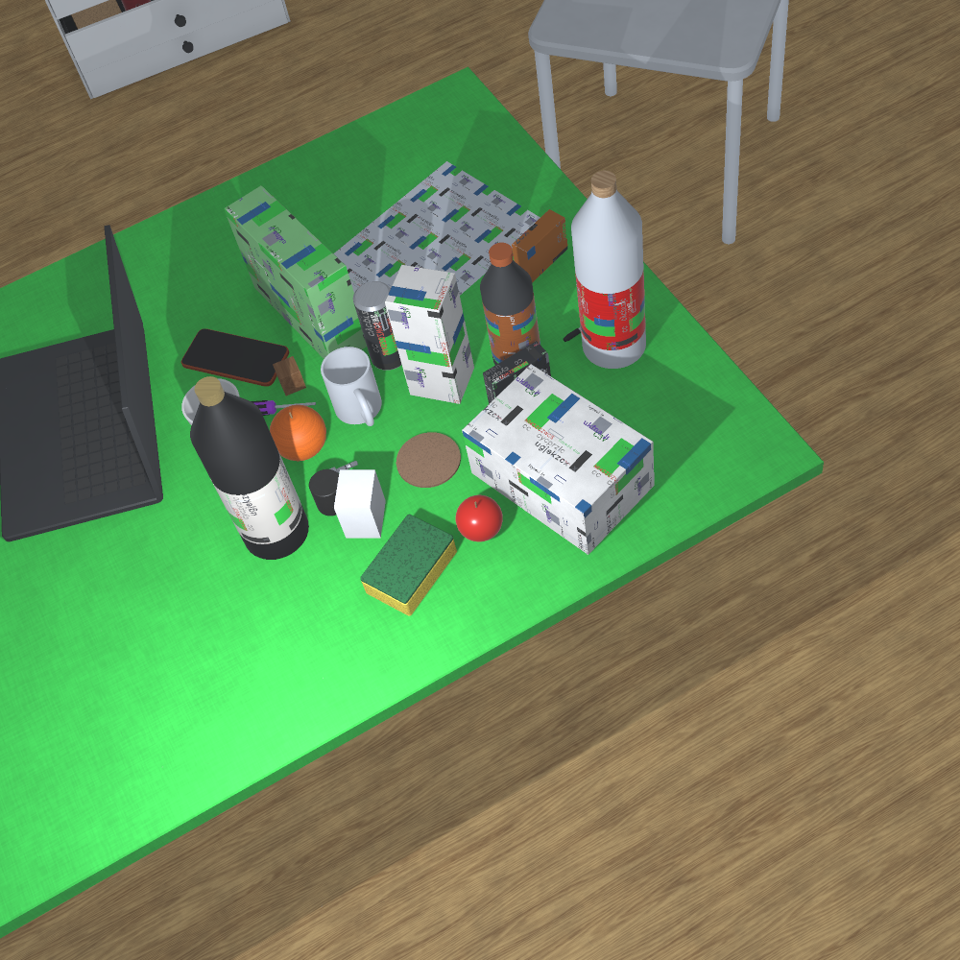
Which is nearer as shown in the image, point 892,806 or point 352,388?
point 352,388

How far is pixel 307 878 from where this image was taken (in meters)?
2.211

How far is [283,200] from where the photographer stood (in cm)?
211.7

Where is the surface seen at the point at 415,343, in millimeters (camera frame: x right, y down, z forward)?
(-84, -178, 1766)

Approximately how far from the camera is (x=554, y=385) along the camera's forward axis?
5.667 ft

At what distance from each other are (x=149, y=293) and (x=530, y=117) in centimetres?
137.3

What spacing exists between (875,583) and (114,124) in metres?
2.111

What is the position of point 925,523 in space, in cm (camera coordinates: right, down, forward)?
(79.8, 7.8, 242.9)

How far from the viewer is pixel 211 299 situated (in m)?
2.020

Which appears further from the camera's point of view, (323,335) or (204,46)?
(204,46)

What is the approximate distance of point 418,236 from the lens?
2.038 meters

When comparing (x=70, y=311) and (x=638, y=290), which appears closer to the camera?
(x=638, y=290)

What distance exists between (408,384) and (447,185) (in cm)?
40.3

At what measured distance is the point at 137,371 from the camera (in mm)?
1822

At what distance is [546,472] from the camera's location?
1655 millimetres

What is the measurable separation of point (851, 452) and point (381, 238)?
102.0 centimetres

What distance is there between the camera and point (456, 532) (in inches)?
68.59
